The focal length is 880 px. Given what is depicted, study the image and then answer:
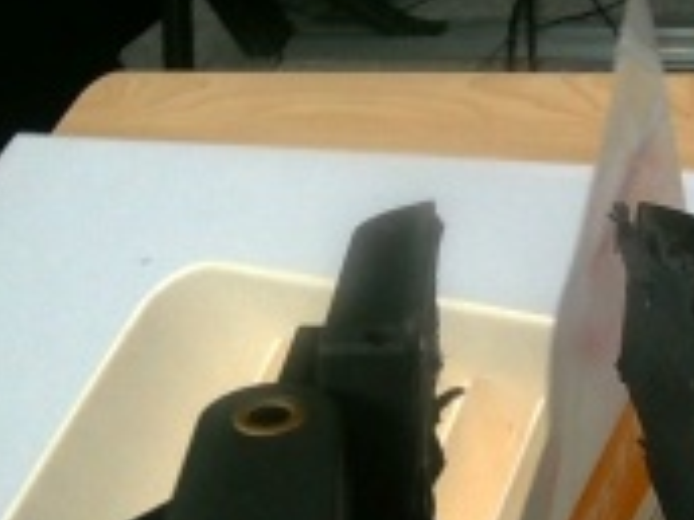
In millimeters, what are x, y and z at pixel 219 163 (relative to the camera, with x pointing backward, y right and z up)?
(-512, -71, 56)

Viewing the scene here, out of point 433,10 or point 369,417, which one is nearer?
point 369,417

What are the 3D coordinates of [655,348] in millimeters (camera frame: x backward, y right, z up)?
(-91, 33, -10)

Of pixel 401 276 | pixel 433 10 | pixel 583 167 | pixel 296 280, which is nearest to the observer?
pixel 401 276

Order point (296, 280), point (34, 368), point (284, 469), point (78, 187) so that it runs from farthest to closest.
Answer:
point (78, 187) → point (34, 368) → point (296, 280) → point (284, 469)

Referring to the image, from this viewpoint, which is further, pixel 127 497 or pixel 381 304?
pixel 127 497

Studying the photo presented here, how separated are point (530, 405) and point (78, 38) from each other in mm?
1296

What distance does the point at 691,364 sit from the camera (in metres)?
0.079

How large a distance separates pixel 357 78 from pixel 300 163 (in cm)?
8.5

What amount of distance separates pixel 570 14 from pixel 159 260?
1.186 meters

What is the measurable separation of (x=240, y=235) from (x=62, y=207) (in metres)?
0.144

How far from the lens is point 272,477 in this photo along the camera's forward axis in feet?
0.213

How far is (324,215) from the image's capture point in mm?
449

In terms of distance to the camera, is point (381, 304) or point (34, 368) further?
point (34, 368)

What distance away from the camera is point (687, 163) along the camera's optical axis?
0.391 metres

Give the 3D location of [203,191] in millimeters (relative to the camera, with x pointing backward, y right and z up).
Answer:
(-503, -78, 39)

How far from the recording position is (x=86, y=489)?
1.000ft

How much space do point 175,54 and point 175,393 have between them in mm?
1325

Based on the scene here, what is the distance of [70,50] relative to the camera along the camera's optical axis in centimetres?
140.9

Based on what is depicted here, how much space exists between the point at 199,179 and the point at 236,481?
45.6 centimetres

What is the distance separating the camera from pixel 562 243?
1.226 feet

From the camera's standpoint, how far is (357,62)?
5.392 feet

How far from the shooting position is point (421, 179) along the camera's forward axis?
0.433 m
